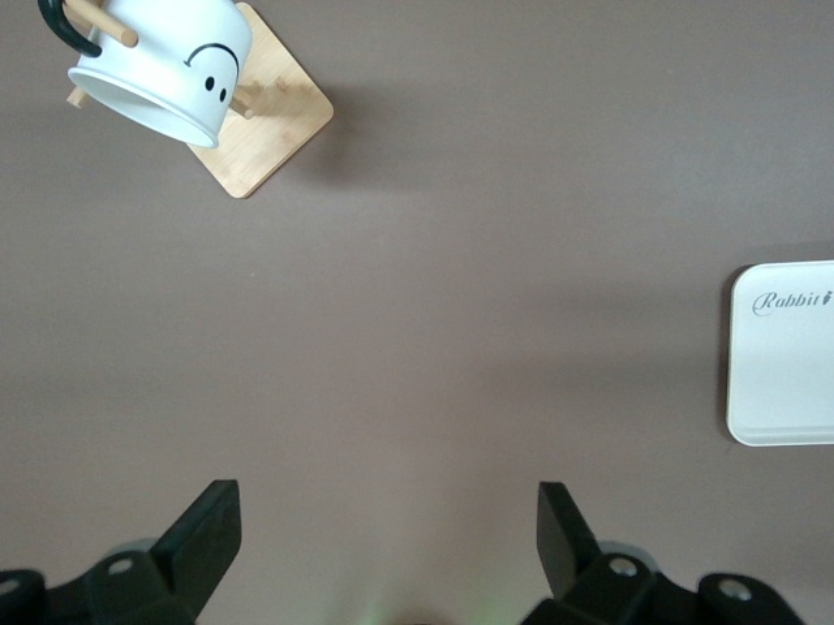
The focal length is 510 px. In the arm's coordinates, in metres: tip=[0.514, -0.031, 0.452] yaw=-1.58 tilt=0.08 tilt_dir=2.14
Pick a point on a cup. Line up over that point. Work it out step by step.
Cup: at (172, 83)
Where the gripper would land: (437, 319)
Offset right in the image ≈ -0.154 m
Offset up in the image ≈ 0.192 m
Image right, in the arm's axes = (cos(yaw), sin(yaw)) = (cos(-1.58), sin(-1.58)) = (-0.009, -1.000)
Image up, in the arm's axes = (-sin(yaw), cos(yaw)) = (1.000, -0.009)
Move = offset right × image right + offset up × image up = -0.154 × (-0.009, -1.000) + 0.192 × (1.000, -0.009) = (0.193, 0.152) m
Target = tip + move = (0.514, -0.031) + (0.193, 0.152) = (0.707, 0.121) m
Distance to move = √(0.193² + 0.152²) = 0.246 m
Already lined up (within 0.02 m)? 0.246 ≥ 0.02, so no
